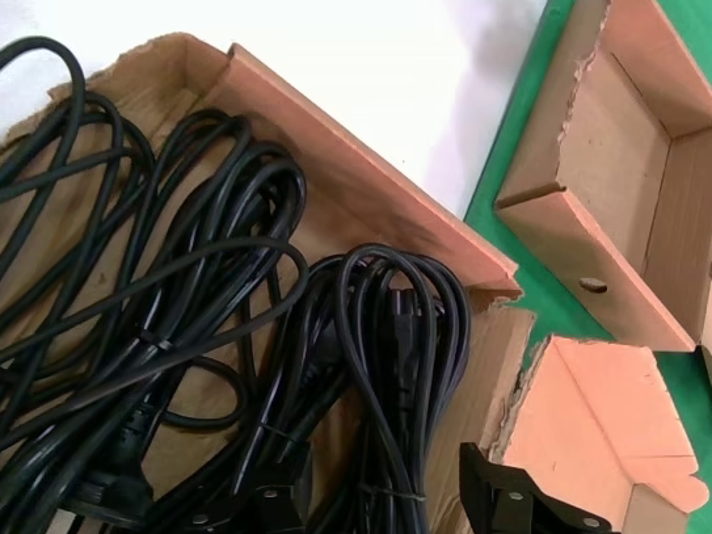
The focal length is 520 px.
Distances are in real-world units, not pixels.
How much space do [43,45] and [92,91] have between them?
2.1 cm

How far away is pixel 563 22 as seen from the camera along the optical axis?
1.406ft

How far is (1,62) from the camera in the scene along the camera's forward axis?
176mm

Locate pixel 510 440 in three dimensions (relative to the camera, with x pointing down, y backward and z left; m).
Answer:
(0.088, -0.255, -0.078)

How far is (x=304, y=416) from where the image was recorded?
218 millimetres

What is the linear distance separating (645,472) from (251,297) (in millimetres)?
304

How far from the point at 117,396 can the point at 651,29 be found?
48.1 cm

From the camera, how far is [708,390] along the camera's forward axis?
0.445 meters

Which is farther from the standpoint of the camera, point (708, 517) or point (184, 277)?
point (708, 517)

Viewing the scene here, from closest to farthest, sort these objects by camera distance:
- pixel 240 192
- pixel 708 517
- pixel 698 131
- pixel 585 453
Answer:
1. pixel 240 192
2. pixel 585 453
3. pixel 708 517
4. pixel 698 131

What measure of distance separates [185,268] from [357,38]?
0.193 meters

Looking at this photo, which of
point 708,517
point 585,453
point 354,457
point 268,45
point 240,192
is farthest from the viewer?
point 708,517

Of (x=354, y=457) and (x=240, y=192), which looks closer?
(x=240, y=192)

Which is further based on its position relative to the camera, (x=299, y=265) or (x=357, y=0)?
(x=357, y=0)

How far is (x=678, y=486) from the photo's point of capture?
0.347 meters

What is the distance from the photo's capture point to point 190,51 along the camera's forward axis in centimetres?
21.4

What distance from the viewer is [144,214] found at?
8.41 inches

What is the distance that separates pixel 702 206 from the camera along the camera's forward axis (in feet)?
1.383

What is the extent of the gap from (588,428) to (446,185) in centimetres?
17.9

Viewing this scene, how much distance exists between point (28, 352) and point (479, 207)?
0.255 m

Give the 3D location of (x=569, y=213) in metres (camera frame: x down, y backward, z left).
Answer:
(-0.032, -0.297, -0.125)

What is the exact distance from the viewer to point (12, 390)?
0.584ft

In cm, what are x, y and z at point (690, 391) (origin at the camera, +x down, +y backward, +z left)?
(10.8, -43.0, -29.0)
